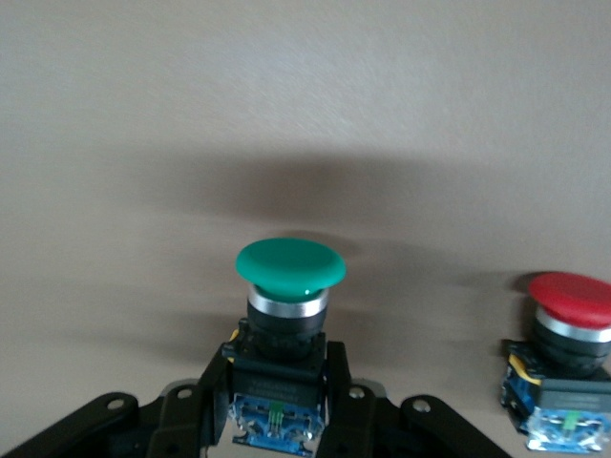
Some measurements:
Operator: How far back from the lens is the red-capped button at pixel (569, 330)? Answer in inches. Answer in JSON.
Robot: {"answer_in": 6.1}
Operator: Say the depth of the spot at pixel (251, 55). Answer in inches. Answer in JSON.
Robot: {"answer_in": 6.3}
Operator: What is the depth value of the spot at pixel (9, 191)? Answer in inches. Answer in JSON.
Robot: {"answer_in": 7.1}
